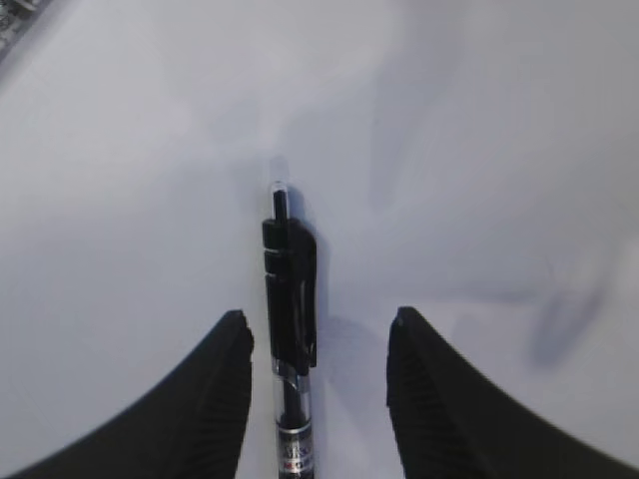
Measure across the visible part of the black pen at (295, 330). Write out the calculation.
Actual span ≈ 1.4 cm
Opposite edges: (270, 332), (315, 329)
Span in the image = sqrt((315 - 270)^2 + (332 - 329)^2) = 45 px
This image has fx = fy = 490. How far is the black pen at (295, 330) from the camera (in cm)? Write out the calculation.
Distance = focal length * actual span / span in the image = 490 * 1.4 / 45 = 15.2 cm
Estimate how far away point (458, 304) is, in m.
0.159
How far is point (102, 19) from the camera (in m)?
0.141
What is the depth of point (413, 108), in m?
0.147
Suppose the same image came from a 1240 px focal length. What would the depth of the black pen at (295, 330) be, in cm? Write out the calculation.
Distance = focal length * actual span / span in the image = 1240 * 1.4 / 45 = 38.6 cm
